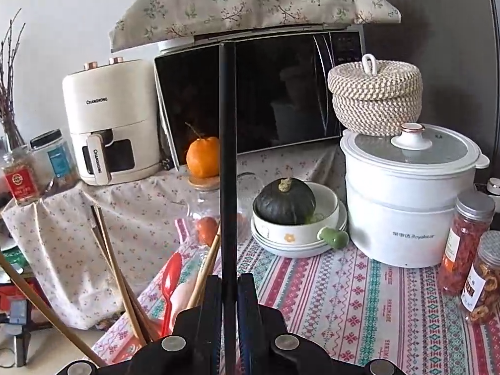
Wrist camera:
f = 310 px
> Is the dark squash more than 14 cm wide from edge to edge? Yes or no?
no
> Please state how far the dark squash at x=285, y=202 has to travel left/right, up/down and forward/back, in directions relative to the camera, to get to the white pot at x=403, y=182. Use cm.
13.4 right, 2.5 up, 13.9 back
